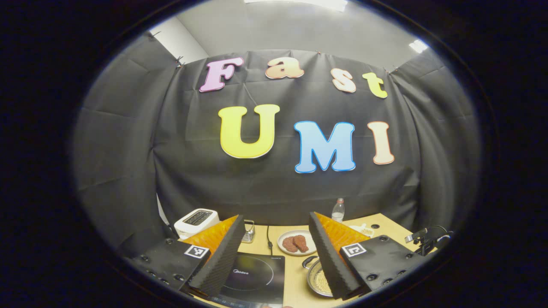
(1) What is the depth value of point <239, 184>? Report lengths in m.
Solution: 0.73
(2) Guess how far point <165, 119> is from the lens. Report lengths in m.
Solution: 0.73
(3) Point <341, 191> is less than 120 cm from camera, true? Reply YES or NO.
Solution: YES
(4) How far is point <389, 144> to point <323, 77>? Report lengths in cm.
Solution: 68
